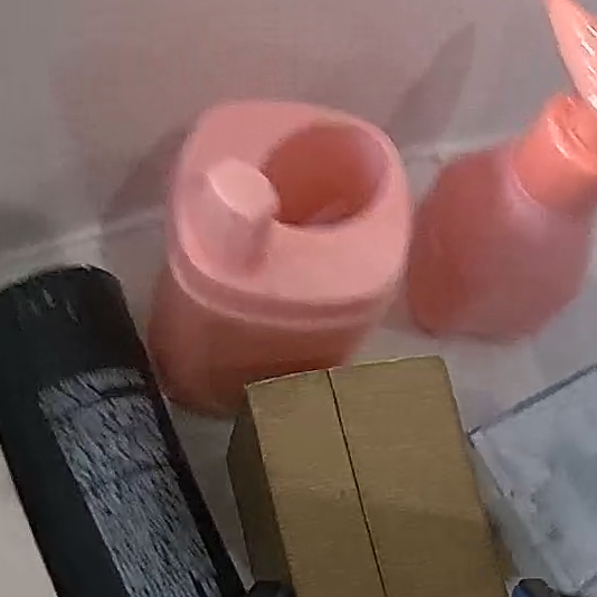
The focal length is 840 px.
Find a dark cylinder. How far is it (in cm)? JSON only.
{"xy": [102, 462], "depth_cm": 17.6}
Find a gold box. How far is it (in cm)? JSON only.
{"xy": [371, 504], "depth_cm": 16.8}
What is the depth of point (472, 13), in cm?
20.3
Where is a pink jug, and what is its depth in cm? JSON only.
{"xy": [283, 247], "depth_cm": 16.8}
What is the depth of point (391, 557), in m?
0.17
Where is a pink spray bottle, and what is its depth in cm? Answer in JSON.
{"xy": [517, 238], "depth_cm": 21.4}
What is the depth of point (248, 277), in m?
0.17
